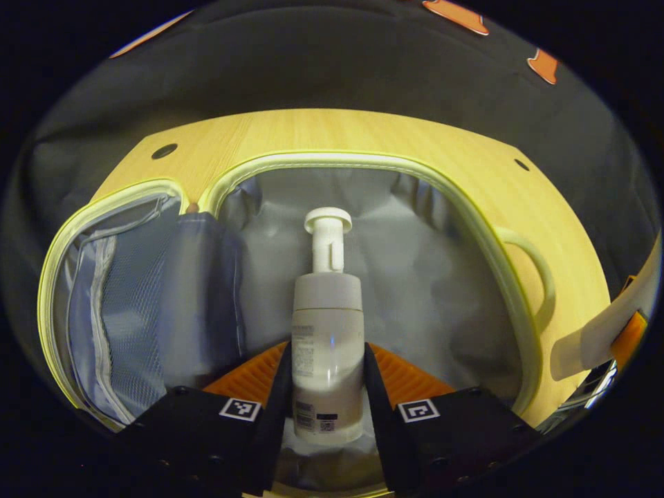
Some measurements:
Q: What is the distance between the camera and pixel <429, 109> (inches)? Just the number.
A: 7.1
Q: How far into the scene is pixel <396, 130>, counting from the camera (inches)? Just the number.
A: 6.9
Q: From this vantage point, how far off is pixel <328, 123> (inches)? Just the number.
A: 6.6
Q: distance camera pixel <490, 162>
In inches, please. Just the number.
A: 6.8
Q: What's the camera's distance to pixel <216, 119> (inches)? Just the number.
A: 6.4
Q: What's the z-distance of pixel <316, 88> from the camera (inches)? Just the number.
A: 6.0
